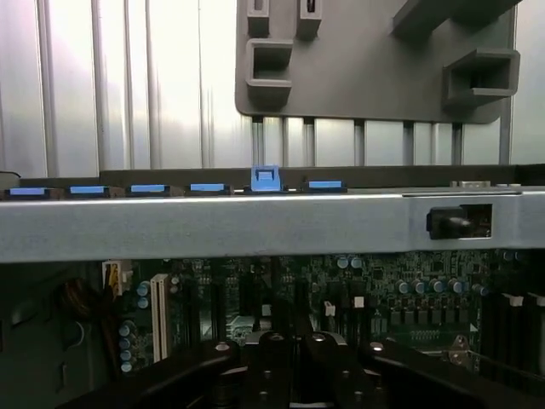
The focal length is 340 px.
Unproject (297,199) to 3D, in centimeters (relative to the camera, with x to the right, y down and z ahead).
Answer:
(0.7, -0.3, 9.7)

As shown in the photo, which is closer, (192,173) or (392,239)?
(392,239)

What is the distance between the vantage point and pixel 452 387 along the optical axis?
7.9 centimetres

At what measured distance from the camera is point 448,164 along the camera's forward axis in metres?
0.27

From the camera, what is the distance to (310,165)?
0.26 metres

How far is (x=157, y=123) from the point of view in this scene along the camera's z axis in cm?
25.7

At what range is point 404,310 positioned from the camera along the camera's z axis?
254 mm

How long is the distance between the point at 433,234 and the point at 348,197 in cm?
2.8

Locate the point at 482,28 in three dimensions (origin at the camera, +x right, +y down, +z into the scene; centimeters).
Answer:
(16.5, -14.1, 26.0)

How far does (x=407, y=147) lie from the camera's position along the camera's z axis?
26.7cm

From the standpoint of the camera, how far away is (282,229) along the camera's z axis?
97 millimetres

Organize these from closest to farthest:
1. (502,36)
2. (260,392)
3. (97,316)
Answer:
(260,392), (97,316), (502,36)

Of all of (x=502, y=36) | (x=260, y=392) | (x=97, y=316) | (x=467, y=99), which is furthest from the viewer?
(x=502, y=36)

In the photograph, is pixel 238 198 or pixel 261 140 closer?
pixel 238 198

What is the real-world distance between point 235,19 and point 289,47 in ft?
0.21

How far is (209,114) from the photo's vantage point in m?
0.26

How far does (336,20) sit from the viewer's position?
0.830 ft

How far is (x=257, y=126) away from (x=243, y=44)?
6.2 centimetres

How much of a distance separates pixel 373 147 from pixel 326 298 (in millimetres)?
123

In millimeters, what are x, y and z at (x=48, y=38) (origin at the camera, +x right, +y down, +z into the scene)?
(-169, -129, 251)

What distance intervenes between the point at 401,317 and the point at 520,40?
239 millimetres

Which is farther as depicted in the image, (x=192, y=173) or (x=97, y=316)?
(x=192, y=173)

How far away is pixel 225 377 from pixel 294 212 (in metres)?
0.05
